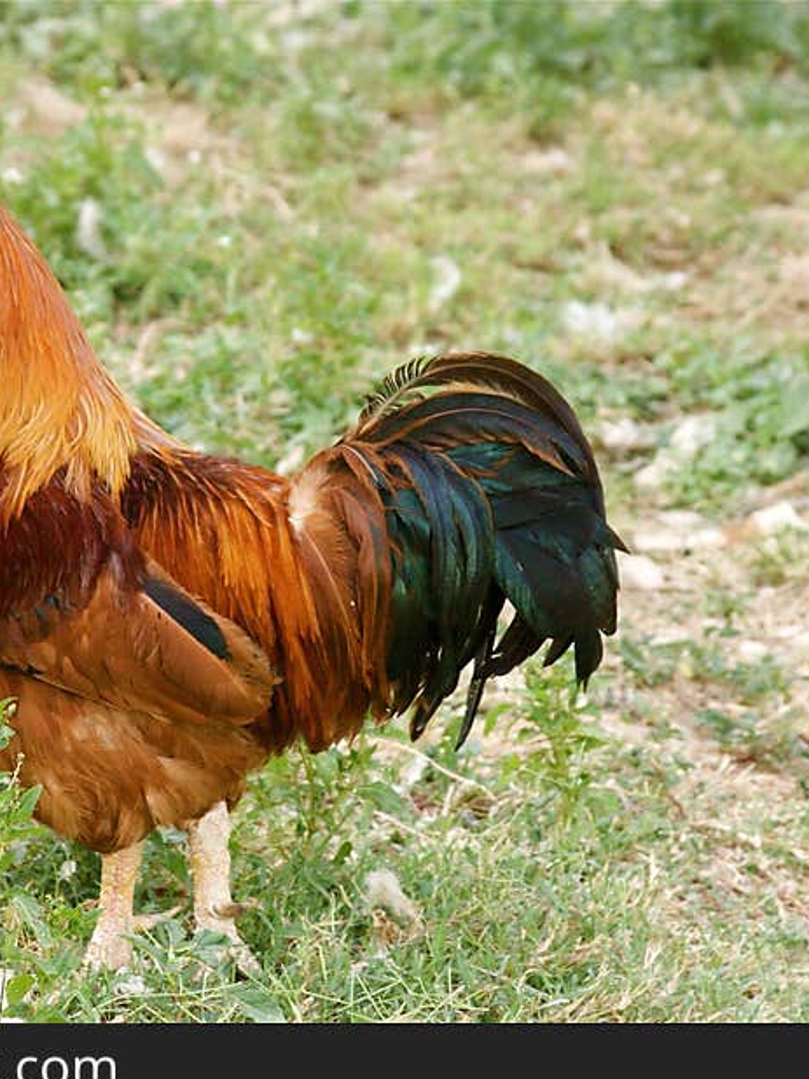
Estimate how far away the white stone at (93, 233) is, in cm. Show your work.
Edges: (87, 198), (96, 260)
Actual size: about 22.9 cm
Apparent size = sqrt((96 - 87)^2 + (260 - 198)^2) = 63 px
Focal length: about 1890 px
Depth = focal length * actual size / apparent size = 1890 * 22.9 / 63 = 687.0 cm
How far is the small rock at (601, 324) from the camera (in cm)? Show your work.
Edges: (560, 313), (640, 323)
Actual size: about 30.4 cm
Apparent size = sqrt((640 - 560)^2 + (323 - 313)^2) = 81 px
Depth = focal length * actual size / apparent size = 1890 * 30.4 / 81 = 709.3 cm
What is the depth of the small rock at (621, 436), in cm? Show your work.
Edges: (595, 439), (651, 434)
Actual size: about 19.4 cm
Apparent size = sqrt((651 - 595)^2 + (439 - 434)^2) = 56 px
Depth = focal length * actual size / apparent size = 1890 * 19.4 / 56 = 654.8 cm
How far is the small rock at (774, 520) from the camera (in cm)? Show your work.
Edges: (748, 522), (801, 515)
Actual size: about 17.5 cm
Apparent size = sqrt((801 - 748)^2 + (522 - 515)^2) = 53 px
Depth = focal length * actual size / apparent size = 1890 * 17.5 / 53 = 624.1 cm
